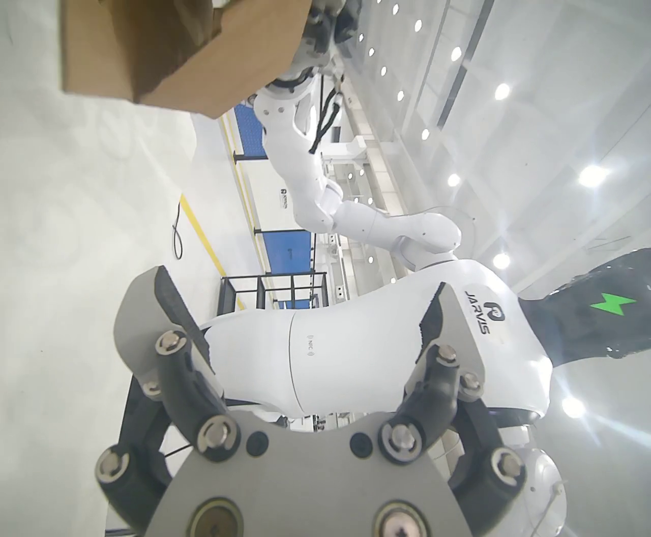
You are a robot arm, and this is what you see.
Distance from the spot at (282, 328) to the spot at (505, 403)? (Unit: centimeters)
~37.5 cm

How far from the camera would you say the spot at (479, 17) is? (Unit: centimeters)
~321.8 cm

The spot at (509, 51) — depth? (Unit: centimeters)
~305.8 cm

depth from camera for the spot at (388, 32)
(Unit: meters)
~4.770 m

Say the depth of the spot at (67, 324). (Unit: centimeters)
~21.1 cm

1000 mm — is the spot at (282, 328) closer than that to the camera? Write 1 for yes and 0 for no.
1

